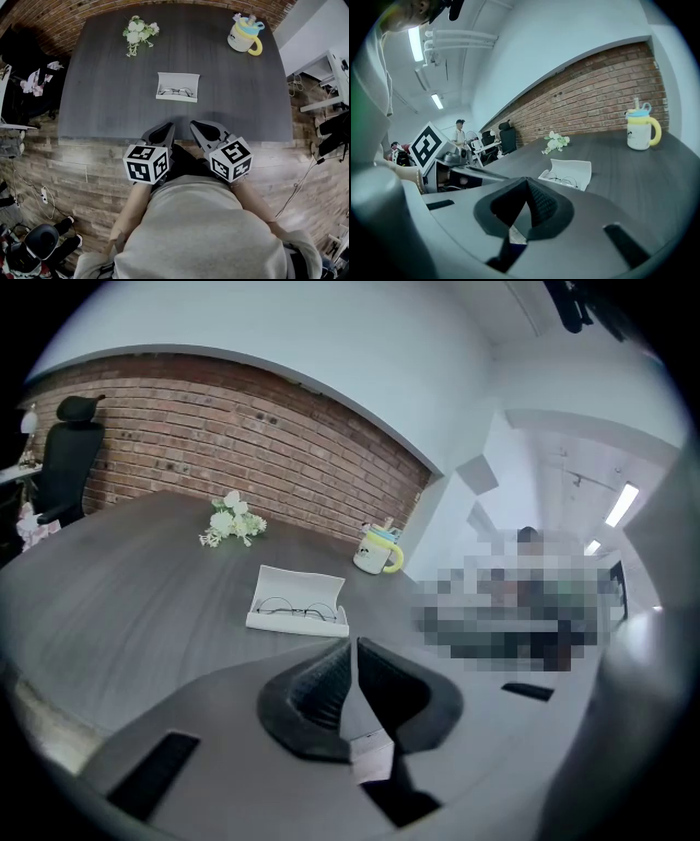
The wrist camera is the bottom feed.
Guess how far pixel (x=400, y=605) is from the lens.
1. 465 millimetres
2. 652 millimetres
1.
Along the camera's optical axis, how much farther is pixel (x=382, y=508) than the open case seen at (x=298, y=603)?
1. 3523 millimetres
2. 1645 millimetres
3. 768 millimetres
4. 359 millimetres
3.
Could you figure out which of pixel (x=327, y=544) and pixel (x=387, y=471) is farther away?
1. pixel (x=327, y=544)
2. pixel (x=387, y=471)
2.
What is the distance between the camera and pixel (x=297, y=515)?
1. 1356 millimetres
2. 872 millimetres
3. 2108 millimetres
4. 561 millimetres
2.
